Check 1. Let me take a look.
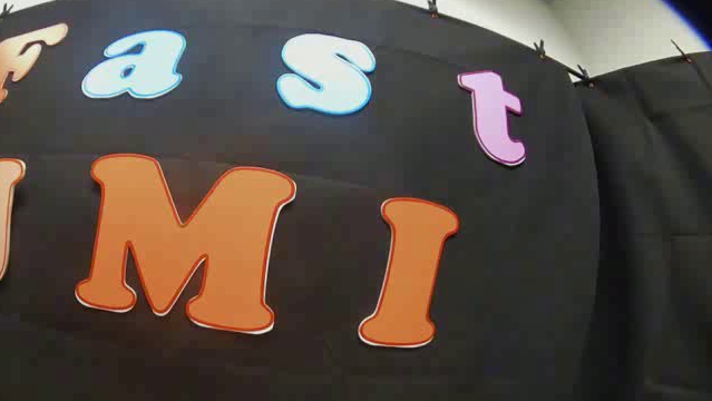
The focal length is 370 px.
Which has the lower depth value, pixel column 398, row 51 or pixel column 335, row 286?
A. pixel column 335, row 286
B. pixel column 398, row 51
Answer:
A
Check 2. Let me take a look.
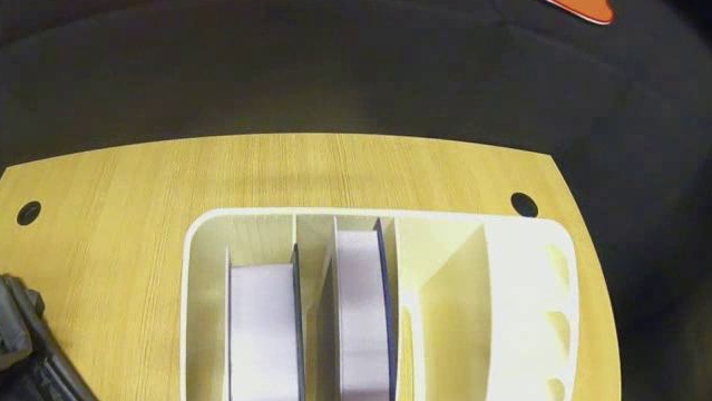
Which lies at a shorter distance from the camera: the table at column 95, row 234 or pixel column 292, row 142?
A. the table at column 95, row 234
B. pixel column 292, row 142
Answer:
A
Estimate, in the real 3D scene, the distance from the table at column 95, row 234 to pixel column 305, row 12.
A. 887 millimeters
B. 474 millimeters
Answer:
B
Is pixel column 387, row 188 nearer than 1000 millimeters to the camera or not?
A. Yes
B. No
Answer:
A
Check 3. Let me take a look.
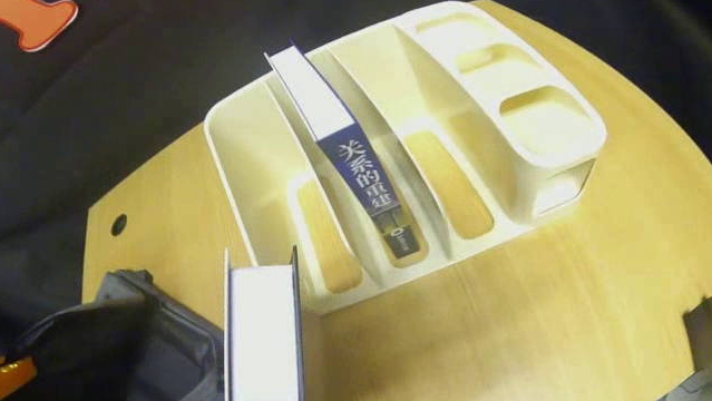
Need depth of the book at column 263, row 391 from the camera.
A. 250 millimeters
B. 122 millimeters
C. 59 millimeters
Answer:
B
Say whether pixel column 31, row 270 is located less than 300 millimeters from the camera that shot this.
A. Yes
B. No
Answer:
B
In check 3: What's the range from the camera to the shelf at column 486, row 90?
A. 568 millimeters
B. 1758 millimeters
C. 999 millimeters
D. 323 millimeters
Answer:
D
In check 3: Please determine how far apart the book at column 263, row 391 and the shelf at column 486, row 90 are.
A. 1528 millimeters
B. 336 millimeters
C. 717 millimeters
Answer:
B
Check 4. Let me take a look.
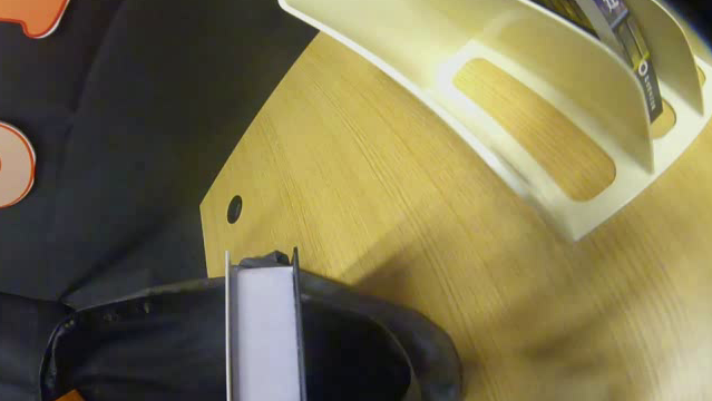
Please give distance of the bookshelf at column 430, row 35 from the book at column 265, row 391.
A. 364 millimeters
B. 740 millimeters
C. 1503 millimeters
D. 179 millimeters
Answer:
A
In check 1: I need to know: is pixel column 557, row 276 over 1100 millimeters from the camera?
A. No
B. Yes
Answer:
A
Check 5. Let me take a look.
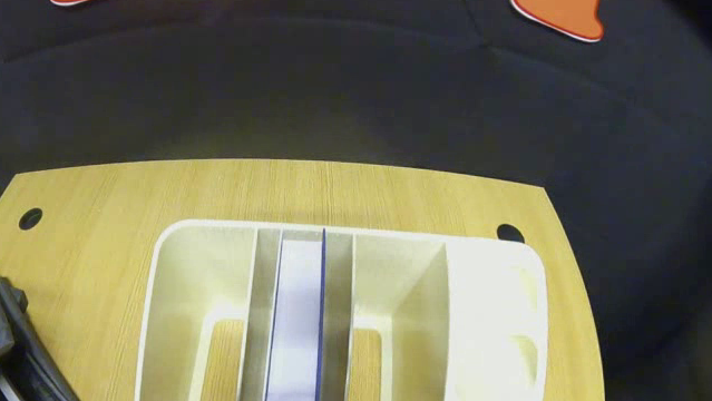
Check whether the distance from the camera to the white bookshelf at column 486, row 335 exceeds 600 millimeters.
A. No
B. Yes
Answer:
A
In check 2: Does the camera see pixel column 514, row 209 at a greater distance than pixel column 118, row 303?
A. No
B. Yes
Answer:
B
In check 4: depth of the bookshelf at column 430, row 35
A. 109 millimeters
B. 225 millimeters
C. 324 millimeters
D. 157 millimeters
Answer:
C
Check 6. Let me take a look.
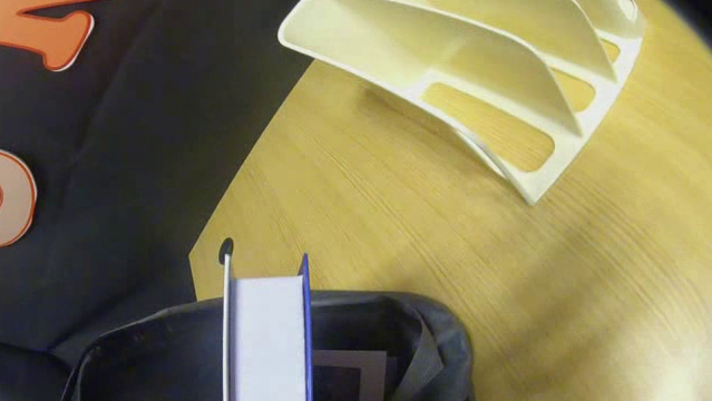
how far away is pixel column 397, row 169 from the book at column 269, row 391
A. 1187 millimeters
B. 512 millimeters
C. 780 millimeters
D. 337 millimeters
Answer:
D
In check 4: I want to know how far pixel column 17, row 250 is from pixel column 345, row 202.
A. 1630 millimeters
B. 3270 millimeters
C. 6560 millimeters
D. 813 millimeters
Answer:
D
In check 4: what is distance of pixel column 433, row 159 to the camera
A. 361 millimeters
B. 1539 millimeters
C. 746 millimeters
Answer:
A
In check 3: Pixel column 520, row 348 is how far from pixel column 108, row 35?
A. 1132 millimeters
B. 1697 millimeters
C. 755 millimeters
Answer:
C
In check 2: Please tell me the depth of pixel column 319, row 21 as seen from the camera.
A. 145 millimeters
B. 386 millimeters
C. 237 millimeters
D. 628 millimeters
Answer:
B
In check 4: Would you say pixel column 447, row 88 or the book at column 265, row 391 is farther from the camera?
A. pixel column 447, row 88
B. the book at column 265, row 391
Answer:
A
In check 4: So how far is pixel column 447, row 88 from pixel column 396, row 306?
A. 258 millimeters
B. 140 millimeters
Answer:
A
